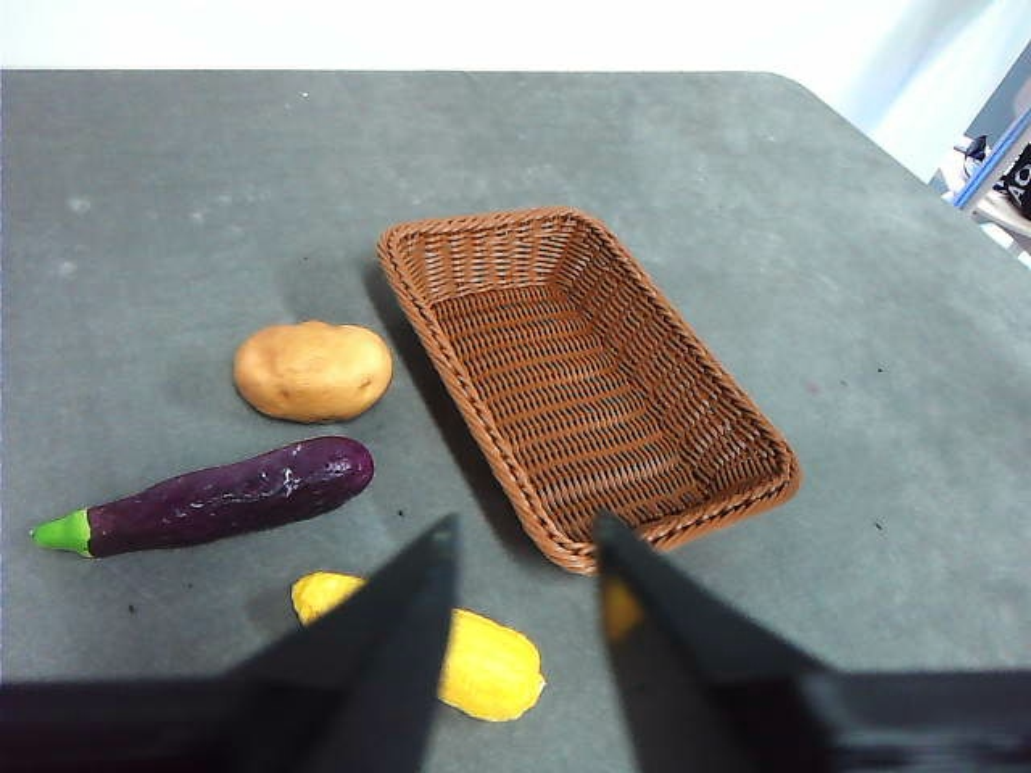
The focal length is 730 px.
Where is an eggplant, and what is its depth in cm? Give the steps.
Position in the image: (298, 482)
Endpoints: (195, 473), (213, 538)
Size in pixels = √((213 - 195)² + (538 - 473)²) = 67 px
True size ≈ 3.6 cm
Depth = focal length × true size / size in pixels = 730 × 3.6 / 67 = 39.2 cm
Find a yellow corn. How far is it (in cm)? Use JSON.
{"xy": [492, 680], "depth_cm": 34.9}
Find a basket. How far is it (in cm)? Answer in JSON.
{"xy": [596, 403], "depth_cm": 53.7}
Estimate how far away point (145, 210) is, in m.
0.56
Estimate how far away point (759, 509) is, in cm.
43.9
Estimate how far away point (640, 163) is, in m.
0.81
